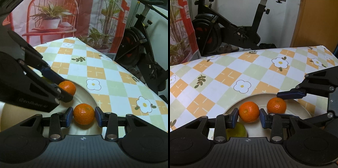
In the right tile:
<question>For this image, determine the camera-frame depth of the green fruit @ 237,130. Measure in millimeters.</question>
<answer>131 mm.</answer>
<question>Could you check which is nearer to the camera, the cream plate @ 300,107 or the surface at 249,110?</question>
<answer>The surface at 249,110.</answer>
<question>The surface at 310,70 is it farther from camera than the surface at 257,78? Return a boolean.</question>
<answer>True</answer>
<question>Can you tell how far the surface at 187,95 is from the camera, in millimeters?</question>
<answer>206 mm.</answer>
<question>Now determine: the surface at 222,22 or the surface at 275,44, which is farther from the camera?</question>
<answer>The surface at 275,44.</answer>
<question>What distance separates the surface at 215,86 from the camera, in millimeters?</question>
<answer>232 mm.</answer>
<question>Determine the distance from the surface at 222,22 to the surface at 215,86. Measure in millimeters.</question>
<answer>796 mm.</answer>
